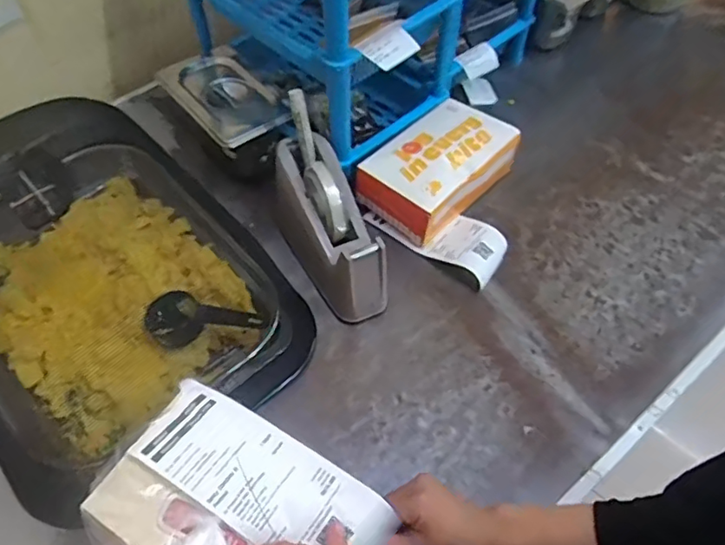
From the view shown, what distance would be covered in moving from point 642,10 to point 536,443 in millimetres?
764

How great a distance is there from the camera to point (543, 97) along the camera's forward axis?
0.844 m

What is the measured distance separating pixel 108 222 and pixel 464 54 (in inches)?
19.99

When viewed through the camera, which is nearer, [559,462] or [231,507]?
[231,507]

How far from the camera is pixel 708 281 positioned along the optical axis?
658mm

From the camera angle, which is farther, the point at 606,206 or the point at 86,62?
the point at 86,62

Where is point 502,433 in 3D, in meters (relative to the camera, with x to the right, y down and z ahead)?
(0.134, 0.155, 0.552)

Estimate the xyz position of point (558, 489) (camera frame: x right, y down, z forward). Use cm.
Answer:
(18.0, 20.0, 53.1)

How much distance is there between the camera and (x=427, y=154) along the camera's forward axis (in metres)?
0.661

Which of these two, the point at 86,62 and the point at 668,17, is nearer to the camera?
the point at 86,62

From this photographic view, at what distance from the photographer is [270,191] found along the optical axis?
68.7 cm

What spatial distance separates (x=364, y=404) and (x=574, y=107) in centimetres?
53.6

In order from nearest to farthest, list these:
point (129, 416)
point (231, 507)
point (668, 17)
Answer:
1. point (231, 507)
2. point (129, 416)
3. point (668, 17)

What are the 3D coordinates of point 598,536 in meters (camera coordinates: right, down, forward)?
(0.171, 0.191, 0.417)

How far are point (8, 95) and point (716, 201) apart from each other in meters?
0.892

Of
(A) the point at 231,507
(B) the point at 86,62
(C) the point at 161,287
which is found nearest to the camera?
(A) the point at 231,507

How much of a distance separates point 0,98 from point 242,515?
0.646 m

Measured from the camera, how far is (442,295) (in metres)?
0.636

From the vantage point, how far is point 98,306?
1.934 ft

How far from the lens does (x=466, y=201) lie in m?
0.691

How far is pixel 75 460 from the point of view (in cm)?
50.0

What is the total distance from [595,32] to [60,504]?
93.6 cm

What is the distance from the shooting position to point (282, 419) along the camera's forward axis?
21.68 inches
